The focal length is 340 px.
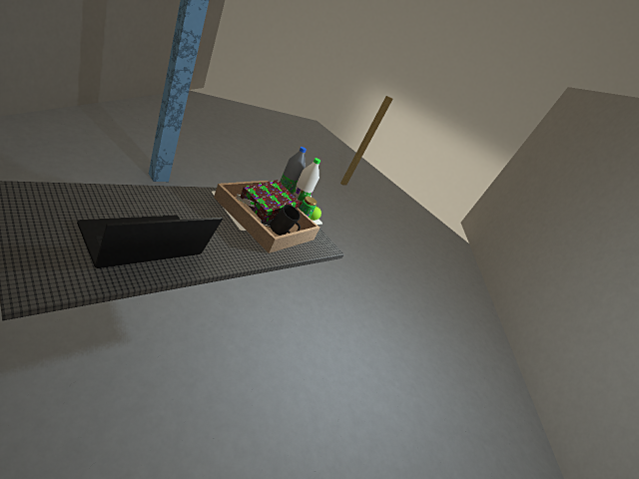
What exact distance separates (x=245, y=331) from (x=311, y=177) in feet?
3.855

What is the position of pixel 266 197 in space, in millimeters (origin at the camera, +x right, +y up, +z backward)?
(-236, 188, -1483)

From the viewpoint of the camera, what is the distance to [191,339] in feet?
6.506

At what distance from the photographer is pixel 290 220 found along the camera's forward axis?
1.435 metres

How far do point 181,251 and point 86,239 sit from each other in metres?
0.270

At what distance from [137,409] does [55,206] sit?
3.392 ft

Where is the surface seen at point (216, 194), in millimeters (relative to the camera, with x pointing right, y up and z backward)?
(-465, 205, -1511)

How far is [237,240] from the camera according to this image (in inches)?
53.24

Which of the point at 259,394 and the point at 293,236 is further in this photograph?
the point at 259,394

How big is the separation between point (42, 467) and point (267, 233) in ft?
4.089

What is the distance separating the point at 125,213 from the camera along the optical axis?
1205 mm

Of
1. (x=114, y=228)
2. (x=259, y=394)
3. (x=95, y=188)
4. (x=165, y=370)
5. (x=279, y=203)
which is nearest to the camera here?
(x=114, y=228)

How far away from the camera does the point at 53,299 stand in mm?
847

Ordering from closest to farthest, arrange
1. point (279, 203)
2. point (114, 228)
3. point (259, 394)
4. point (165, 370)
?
point (114, 228) < point (279, 203) < point (165, 370) < point (259, 394)

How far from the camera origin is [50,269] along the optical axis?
90.8cm

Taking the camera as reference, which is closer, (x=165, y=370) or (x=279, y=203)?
(x=279, y=203)

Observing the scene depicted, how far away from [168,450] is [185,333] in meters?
0.636

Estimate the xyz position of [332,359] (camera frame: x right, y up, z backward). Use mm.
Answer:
(93, -833, -2322)

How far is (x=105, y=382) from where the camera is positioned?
5.291 ft

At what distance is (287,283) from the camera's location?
8.996ft

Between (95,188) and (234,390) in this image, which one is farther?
(234,390)

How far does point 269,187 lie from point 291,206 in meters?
0.152

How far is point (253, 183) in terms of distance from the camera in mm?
1639
